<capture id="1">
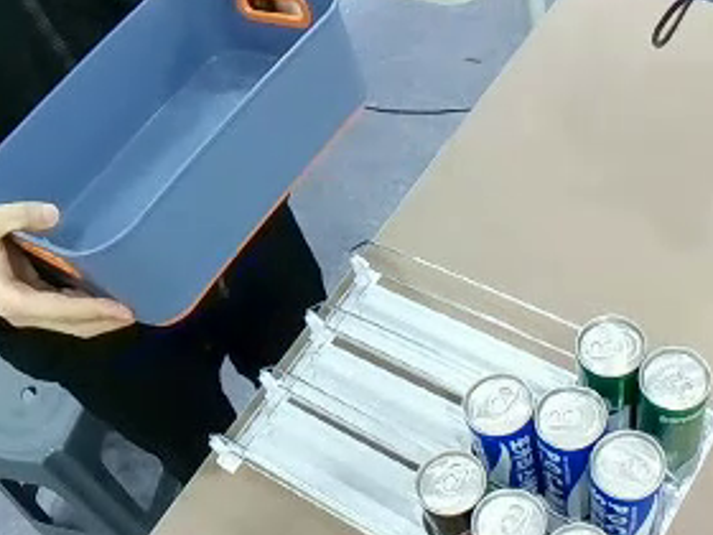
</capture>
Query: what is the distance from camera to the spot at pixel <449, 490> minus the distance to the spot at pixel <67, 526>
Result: Close to -118.6cm.
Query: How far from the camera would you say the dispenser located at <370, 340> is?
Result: Roughly 86.2cm from the viewpoint.
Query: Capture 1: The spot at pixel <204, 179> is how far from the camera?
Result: It's 59.8cm away.
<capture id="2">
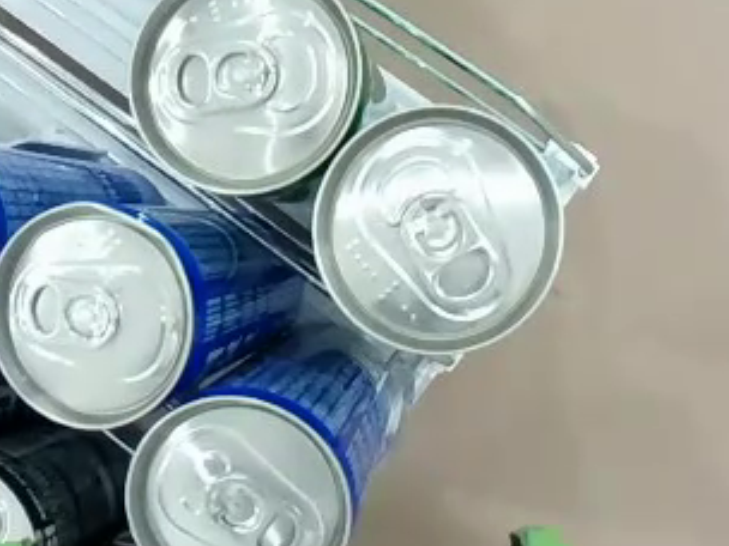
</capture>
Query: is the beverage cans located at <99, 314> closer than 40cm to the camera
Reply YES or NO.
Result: YES
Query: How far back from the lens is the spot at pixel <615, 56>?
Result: Estimated at 30.7cm.
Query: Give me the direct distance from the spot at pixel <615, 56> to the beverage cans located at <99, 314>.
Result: roughly 21.5cm
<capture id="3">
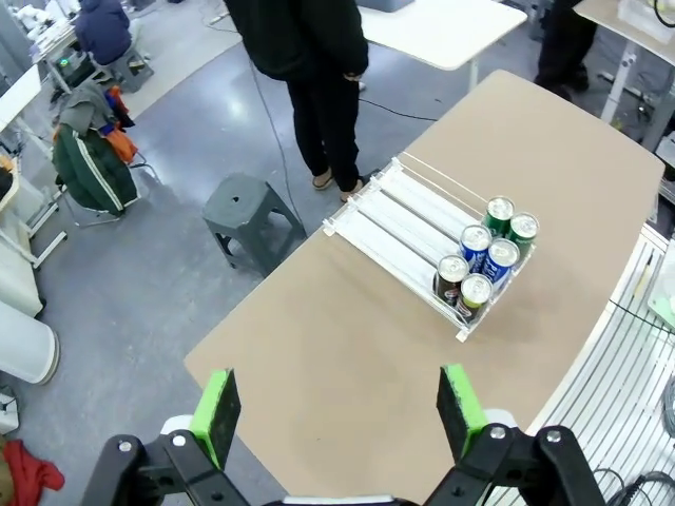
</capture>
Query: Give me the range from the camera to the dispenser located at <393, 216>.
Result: Looks like 81.7cm.
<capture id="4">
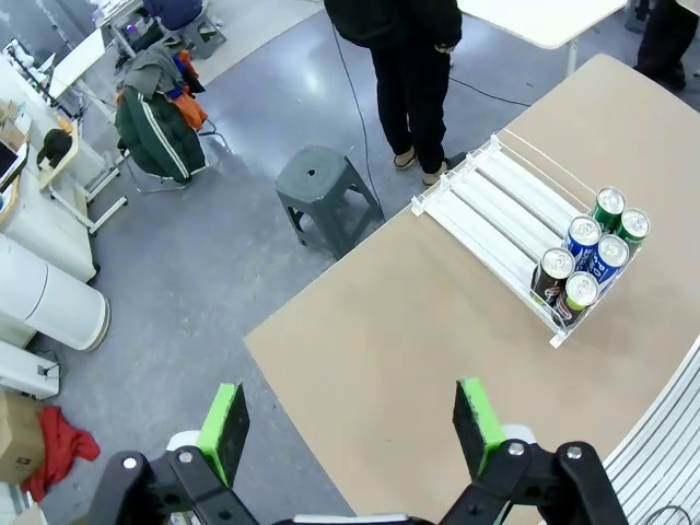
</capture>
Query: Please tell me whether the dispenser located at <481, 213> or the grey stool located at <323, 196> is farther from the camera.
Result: The grey stool, it's more distant.
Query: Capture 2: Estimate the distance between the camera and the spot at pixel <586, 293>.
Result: Around 31.4cm.
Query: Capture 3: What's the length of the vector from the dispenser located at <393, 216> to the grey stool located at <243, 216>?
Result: Roughly 85.8cm in a straight line.
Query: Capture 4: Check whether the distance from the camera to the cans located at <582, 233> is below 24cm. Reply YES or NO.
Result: NO
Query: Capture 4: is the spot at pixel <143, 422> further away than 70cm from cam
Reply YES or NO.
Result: YES
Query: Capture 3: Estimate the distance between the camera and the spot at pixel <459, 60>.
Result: Somewhere near 106.1cm.
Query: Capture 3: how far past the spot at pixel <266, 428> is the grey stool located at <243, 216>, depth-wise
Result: Looks like 84.8cm.
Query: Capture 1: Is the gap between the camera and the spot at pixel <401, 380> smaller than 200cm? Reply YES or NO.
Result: YES
